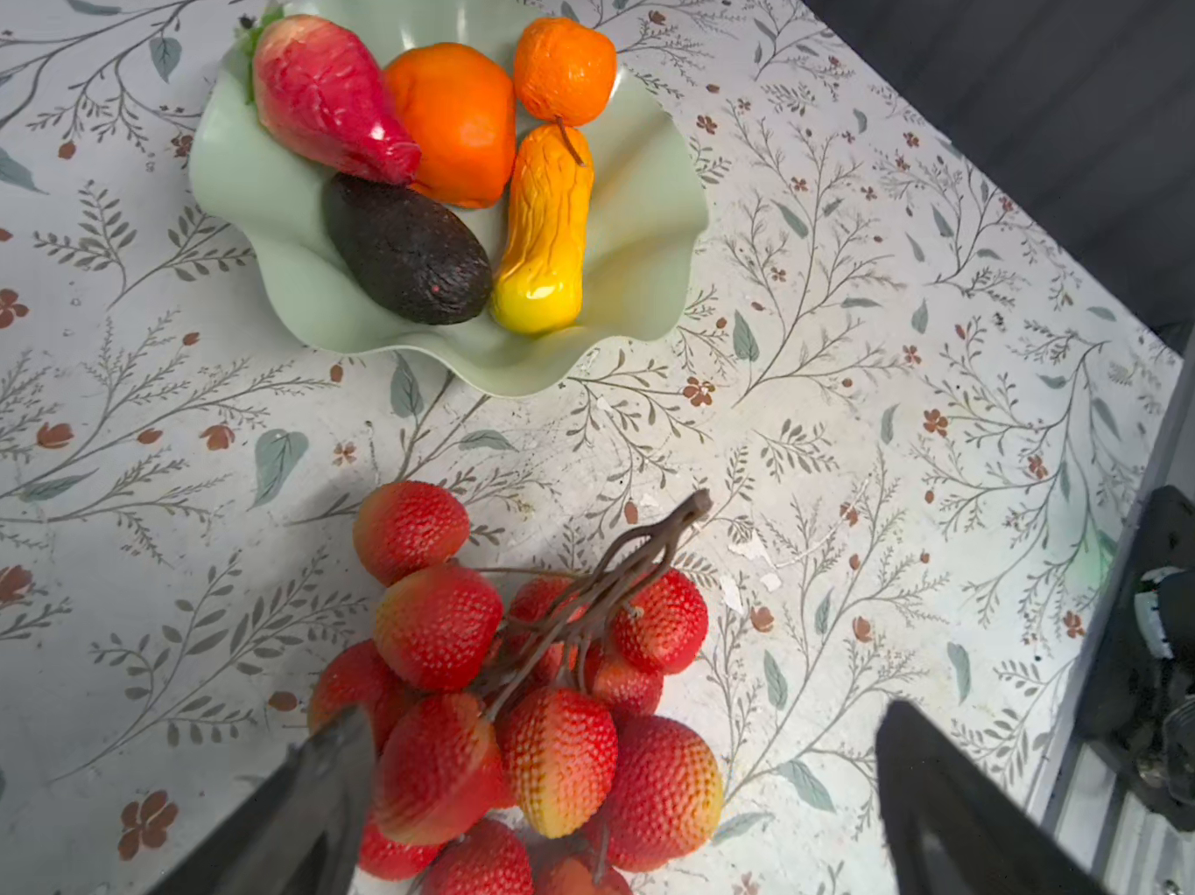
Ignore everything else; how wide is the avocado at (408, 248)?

around 5 cm

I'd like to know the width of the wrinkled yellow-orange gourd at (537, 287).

around 4 cm

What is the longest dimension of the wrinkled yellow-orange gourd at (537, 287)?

around 11 cm

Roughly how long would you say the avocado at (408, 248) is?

around 9 cm

